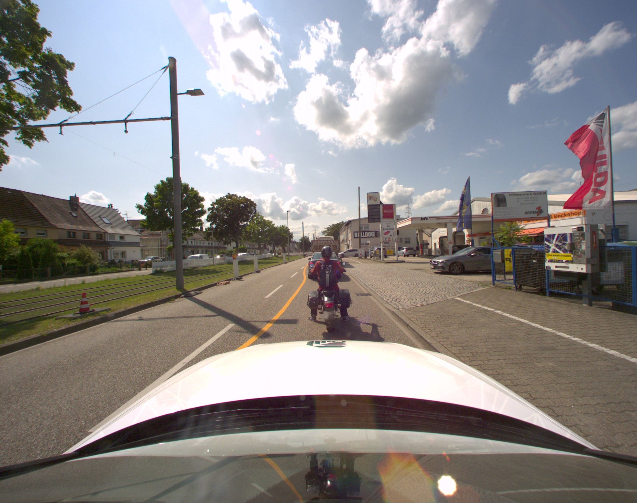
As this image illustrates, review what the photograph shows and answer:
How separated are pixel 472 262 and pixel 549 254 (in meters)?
6.41

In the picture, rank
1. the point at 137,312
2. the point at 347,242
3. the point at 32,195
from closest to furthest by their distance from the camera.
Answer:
the point at 137,312
the point at 32,195
the point at 347,242

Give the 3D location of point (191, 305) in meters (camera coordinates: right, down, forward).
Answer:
(-4.06, 1.69, 7.35)

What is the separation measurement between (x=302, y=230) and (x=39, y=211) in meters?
50.1

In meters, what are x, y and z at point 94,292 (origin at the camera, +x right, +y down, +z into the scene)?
(-10.80, 1.97, 11.28)

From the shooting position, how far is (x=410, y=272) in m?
13.5

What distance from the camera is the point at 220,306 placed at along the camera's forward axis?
7.03 m

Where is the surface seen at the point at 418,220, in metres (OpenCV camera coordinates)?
(11.37, -3.52, 28.34)

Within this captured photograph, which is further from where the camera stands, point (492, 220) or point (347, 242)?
point (347, 242)

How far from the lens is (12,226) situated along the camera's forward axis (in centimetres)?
2209

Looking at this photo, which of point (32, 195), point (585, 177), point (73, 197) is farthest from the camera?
point (73, 197)

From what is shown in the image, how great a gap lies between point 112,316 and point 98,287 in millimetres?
10005

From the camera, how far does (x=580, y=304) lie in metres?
5.37

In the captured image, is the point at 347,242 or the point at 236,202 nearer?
the point at 236,202

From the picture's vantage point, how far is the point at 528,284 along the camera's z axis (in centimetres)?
689

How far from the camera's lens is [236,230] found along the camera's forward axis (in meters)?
40.5

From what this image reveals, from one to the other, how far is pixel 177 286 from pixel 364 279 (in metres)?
9.33

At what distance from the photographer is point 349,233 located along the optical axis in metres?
55.0

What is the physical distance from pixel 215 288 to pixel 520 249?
11837 mm

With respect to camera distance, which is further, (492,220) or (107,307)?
(492,220)

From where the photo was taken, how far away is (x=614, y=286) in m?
4.82

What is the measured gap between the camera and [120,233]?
38876 millimetres

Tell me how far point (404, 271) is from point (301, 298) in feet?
29.8
